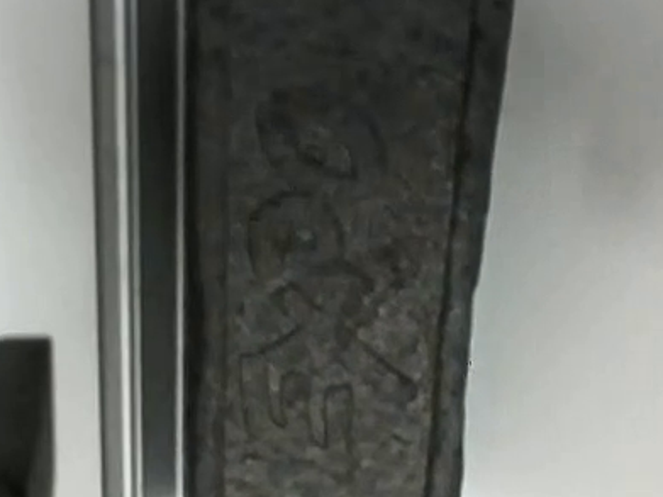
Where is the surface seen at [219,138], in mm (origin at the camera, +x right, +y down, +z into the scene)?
(-18, -17, 196)

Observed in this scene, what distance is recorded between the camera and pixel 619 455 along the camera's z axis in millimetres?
252

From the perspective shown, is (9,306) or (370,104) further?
(9,306)

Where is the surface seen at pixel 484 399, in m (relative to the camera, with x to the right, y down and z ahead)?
(0.030, 0.031, 0.263)

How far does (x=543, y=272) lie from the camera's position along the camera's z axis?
24.8 cm

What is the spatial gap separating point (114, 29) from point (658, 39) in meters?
0.093

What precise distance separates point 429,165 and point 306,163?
0.020 meters

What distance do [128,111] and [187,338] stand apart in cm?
4.5

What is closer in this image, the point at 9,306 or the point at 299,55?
the point at 299,55

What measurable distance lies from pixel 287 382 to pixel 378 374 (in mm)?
16

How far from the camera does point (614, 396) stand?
0.816 ft

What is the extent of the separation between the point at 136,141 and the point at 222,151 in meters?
0.020

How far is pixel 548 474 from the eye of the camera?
261 mm

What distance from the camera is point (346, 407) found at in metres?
0.219

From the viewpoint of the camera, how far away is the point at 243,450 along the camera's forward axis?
221 mm

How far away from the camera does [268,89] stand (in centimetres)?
19.3

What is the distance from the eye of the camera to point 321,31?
0.624 ft

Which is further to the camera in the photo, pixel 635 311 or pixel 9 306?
pixel 9 306

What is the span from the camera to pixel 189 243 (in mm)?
209

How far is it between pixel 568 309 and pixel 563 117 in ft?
0.124

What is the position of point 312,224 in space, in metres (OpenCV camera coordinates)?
(-0.003, -0.004, 0.204)
